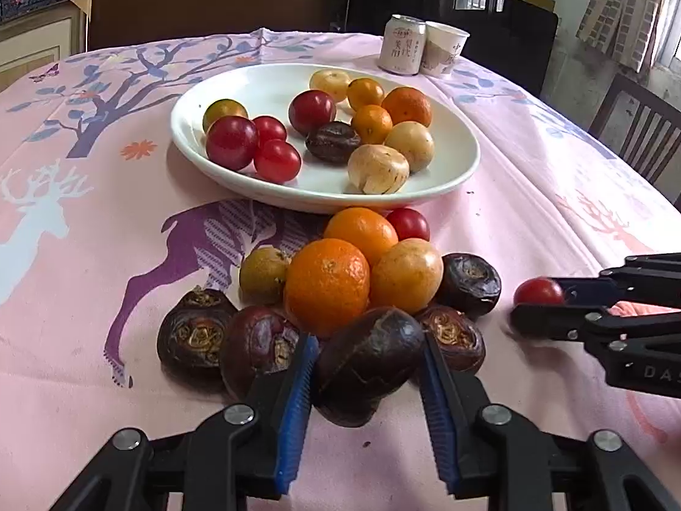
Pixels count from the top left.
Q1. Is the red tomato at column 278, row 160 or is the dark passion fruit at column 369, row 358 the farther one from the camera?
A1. the red tomato

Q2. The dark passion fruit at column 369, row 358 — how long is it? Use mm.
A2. approx. 40 millimetres

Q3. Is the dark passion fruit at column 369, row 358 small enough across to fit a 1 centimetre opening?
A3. no

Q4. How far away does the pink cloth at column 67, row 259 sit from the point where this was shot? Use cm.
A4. approx. 17.6 centimetres

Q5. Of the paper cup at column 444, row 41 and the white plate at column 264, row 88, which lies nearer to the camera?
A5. the white plate

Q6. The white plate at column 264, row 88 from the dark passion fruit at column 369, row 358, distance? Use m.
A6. approx. 0.336 metres

